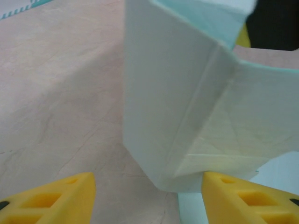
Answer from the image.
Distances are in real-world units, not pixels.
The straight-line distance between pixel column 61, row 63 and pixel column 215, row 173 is 29 cm.
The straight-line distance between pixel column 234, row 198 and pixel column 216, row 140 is 2 cm.
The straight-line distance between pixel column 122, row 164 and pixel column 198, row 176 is 12 cm.
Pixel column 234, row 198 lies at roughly 6 cm from the camera.
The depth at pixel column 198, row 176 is 10 cm.
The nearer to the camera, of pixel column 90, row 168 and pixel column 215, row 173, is pixel column 215, row 173.
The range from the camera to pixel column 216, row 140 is 7 cm.
